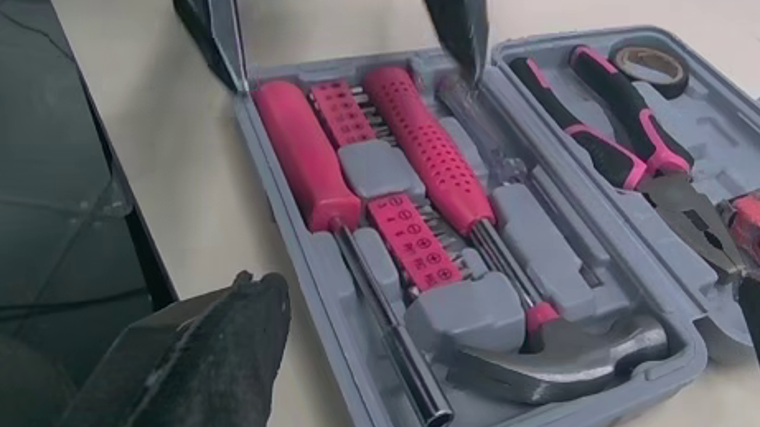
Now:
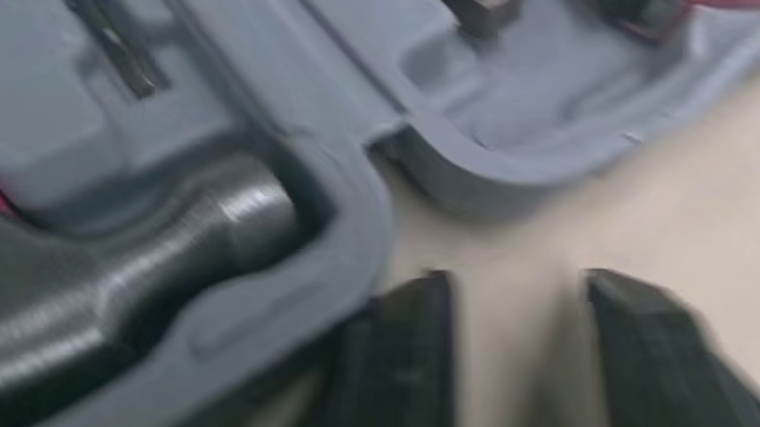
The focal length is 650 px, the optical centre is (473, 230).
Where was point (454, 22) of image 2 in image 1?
[717, 277]
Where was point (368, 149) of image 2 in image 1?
[693, 323]
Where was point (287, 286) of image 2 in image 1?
[675, 365]
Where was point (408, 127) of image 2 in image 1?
[706, 317]
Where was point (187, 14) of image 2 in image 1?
[619, 258]
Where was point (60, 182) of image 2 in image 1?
[583, 314]
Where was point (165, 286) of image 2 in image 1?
[626, 358]
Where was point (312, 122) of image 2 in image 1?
[674, 309]
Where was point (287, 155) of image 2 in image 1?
[665, 320]
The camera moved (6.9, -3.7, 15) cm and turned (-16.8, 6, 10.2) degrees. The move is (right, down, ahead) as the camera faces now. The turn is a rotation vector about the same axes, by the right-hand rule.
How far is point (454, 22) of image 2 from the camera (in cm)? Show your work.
In image 1: (717, 277)
Lens distortion: small
With the camera's turn undone = (717, 277) rotated by (16.8, -6, -10.2) degrees = (636, 48)
Shift in x = 636 - 454 = 182 px
Pixels from centre = 636 - 473 = 163 px
Depth = (focal length * move right - pixels from centre * move ahead) / shift = (650 * 6.9 - 163 * 15) / 182 = (4485 - 2445) / 182 = 2040 / 182 = 11.2 cm
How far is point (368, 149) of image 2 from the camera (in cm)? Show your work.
In image 1: (693, 323)
Lens distortion: small
With the camera's turn undone = (693, 323) rotated by (16.8, -6, -10.2) degrees = (617, 98)
Shift in x = 617 - 368 = 249 px
Pixels from centre = 617 - 473 = 144 px
Depth = (focal length * move right - pixels from centre * move ahead) / shift = (650 * 6.9 - 144 * 15) / 249 = (4485 - 2160) / 249 = 2325 / 249 = 9.3 cm
